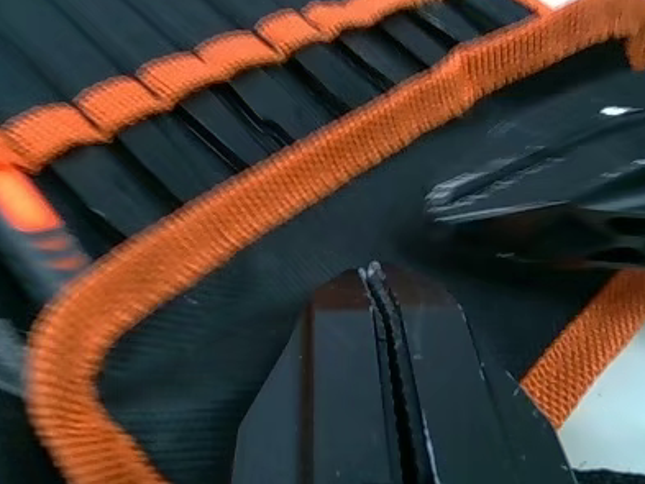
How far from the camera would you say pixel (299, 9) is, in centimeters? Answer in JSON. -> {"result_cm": 15.8}
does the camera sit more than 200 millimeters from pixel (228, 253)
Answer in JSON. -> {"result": false}
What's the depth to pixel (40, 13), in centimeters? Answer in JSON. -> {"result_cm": 13.5}
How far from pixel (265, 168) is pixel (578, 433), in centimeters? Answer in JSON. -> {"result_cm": 7.0}
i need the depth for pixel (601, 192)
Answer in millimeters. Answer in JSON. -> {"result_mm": 101}
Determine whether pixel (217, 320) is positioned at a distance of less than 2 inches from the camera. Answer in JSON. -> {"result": false}
